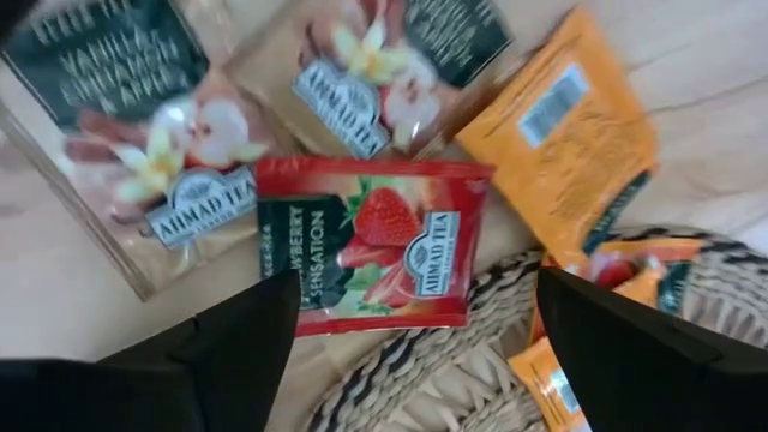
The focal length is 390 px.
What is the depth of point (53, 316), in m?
0.117
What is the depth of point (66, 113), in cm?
10.1
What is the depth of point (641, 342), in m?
0.069
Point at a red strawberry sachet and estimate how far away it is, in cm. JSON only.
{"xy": [369, 223], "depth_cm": 12.8}
